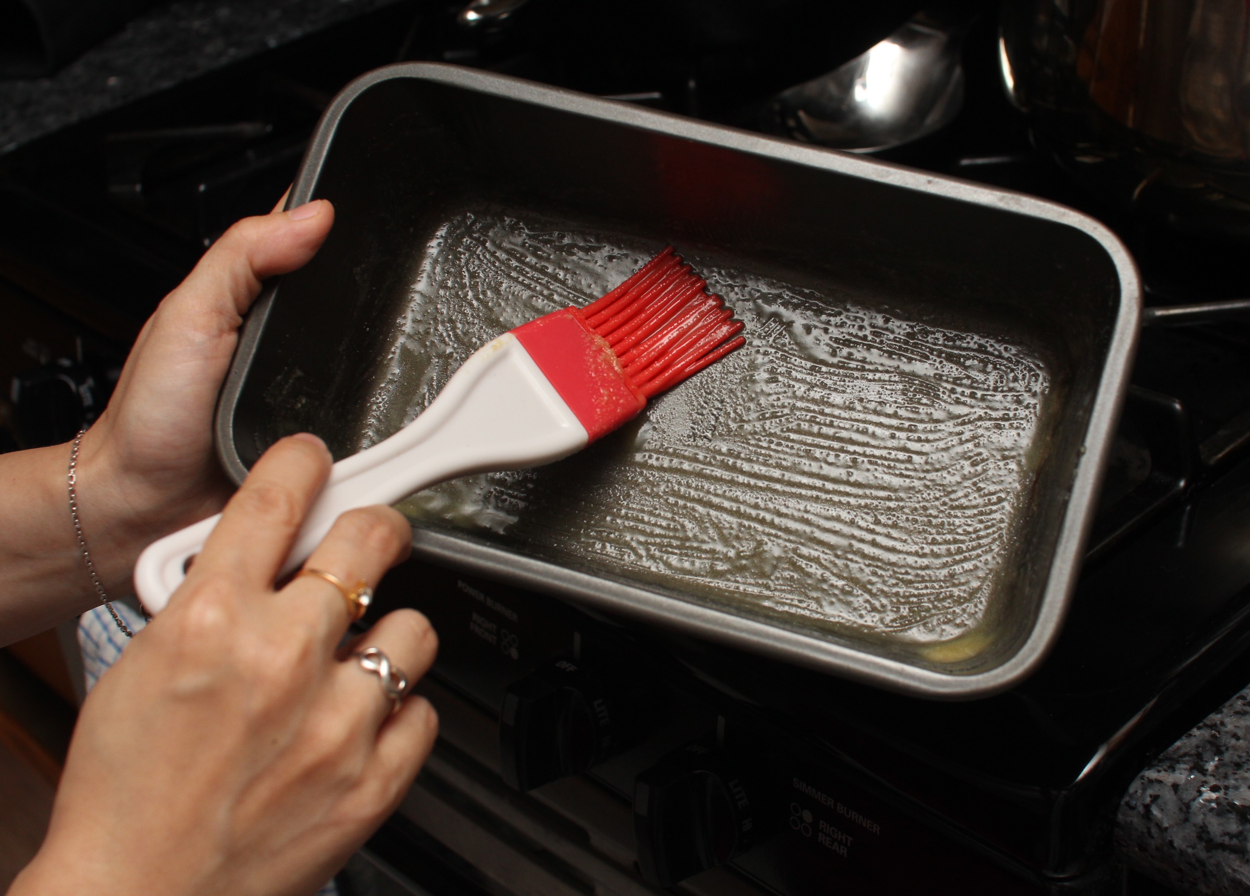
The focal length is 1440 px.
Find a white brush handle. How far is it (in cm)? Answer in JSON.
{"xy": [413, 457], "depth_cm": 37.3}
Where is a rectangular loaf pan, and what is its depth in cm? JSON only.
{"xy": [710, 214], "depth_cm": 44.2}
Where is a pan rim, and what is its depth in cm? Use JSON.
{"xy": [702, 613], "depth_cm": 34.4}
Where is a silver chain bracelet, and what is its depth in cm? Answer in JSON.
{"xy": [83, 540], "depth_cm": 43.6}
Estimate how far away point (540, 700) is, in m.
0.391
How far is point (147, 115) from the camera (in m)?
0.583
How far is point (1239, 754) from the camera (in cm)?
34.3
